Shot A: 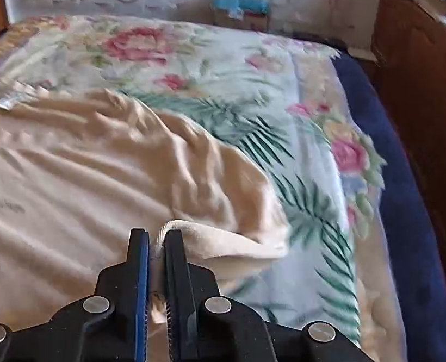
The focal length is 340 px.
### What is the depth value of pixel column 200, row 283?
Around 90mm

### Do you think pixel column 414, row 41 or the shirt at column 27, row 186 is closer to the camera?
The shirt at column 27, row 186

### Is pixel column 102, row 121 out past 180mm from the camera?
Yes

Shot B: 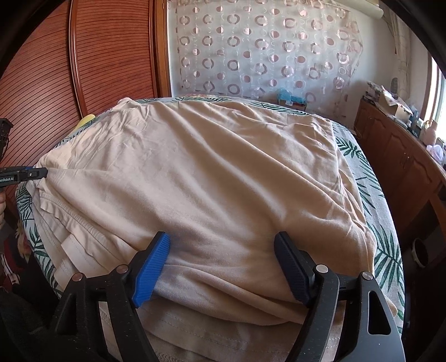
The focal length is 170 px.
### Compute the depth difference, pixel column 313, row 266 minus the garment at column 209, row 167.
Around -103mm

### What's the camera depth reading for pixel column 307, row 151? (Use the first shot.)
Around 334mm

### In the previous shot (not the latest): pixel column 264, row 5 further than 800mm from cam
Yes

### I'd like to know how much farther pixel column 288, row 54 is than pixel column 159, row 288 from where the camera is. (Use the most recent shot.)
Around 1263mm

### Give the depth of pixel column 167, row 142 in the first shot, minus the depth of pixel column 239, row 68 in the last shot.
-1346mm

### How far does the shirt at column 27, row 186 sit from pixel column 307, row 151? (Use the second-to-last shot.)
Around 266mm

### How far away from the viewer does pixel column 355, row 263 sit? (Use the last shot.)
Around 81mm

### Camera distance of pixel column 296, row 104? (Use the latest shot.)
Around 1540mm

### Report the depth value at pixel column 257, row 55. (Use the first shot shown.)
Around 1137mm

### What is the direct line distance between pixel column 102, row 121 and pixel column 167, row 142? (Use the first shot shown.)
Around 73mm

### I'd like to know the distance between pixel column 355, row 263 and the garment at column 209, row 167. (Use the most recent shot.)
Around 156mm

